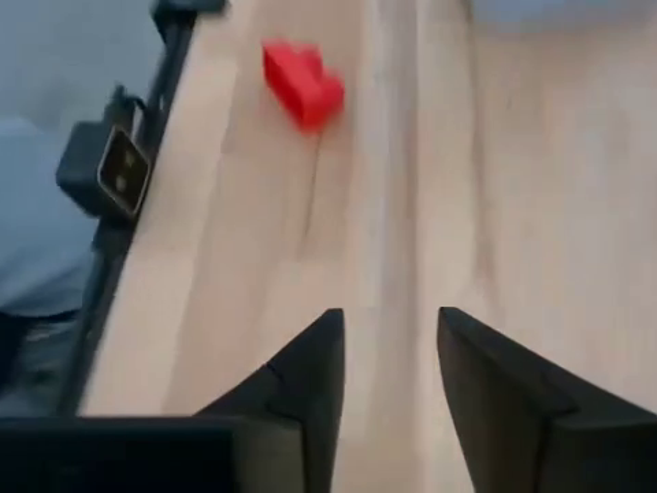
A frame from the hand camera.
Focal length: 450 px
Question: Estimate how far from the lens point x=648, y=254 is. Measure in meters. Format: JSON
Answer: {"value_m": 0.288}

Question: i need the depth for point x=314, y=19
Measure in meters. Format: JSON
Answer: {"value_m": 0.382}

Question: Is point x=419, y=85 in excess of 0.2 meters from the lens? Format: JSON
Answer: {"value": true}

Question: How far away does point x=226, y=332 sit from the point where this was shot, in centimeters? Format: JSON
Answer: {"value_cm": 26.2}

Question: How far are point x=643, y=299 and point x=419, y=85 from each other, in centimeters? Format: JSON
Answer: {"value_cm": 22.2}

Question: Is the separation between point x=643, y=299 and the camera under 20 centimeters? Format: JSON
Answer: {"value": false}

